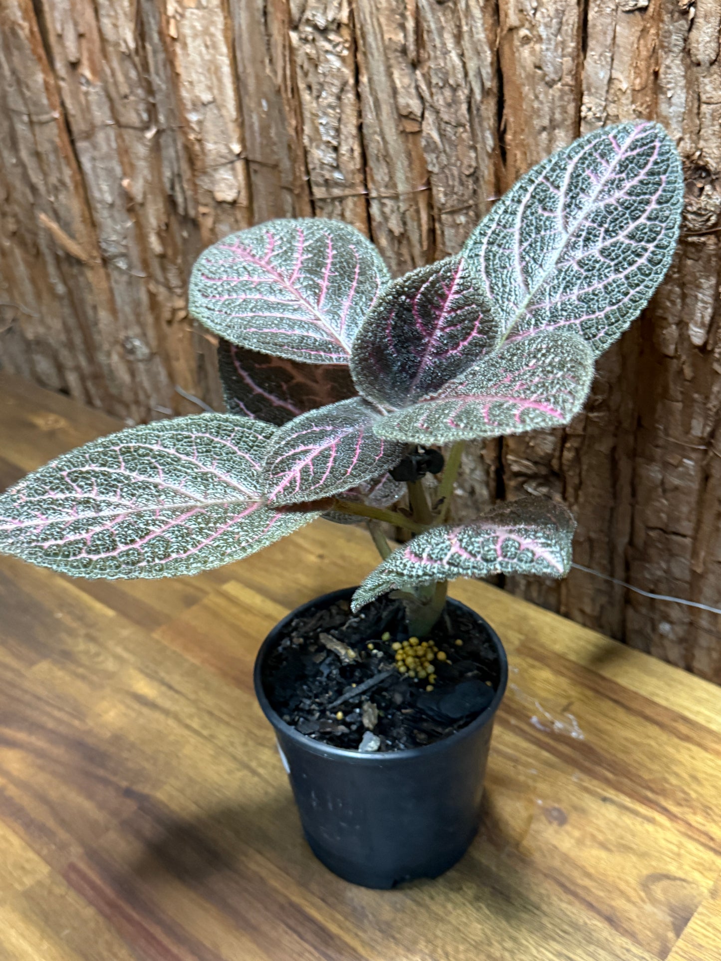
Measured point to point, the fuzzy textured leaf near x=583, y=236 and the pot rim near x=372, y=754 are 21cm apart.
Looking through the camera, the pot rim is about 41cm away.
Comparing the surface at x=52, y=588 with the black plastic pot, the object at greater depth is the surface at x=52, y=588.
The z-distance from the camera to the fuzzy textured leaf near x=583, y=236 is 40cm.
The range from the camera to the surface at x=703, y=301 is 46cm.
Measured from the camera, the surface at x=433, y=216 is 52cm away.
